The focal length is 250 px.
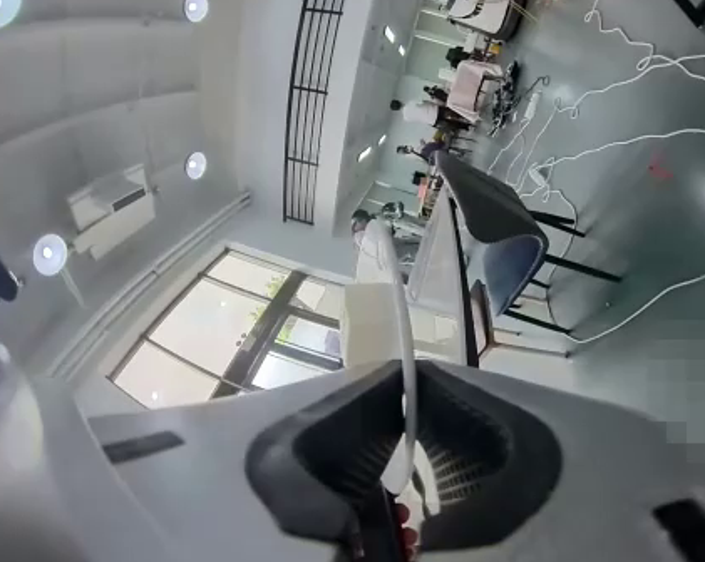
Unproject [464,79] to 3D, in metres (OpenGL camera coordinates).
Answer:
(1.383, 2.656, -2.469)

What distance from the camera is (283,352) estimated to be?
4.41 m

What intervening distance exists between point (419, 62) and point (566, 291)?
19.555 ft

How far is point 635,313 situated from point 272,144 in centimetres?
621.8

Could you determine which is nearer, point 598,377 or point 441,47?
point 598,377

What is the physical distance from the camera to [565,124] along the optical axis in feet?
3.71

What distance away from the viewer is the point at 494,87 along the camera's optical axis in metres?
2.44

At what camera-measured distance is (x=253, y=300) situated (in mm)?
5041

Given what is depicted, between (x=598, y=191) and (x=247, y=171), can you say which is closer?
(x=598, y=191)

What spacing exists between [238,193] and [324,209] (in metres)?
2.40

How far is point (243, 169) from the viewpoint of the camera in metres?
5.75

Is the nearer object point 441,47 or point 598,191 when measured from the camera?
point 598,191

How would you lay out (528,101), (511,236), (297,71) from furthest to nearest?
(297,71) → (528,101) → (511,236)

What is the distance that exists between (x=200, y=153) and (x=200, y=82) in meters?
1.46

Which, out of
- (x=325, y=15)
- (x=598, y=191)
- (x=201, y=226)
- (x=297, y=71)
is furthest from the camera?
(x=201, y=226)

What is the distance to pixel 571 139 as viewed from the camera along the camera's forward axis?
1063 mm

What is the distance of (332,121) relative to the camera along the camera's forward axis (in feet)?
14.66

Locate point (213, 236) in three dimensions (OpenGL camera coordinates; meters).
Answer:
(-3.189, 0.916, -5.590)

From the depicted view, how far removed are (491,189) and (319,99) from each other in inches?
194.10

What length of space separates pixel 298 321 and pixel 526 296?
4138 millimetres

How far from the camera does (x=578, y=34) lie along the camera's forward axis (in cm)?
84.8

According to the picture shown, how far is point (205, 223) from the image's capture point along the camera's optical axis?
17.132ft

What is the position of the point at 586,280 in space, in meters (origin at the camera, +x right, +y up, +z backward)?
(1.072, -0.037, -0.874)
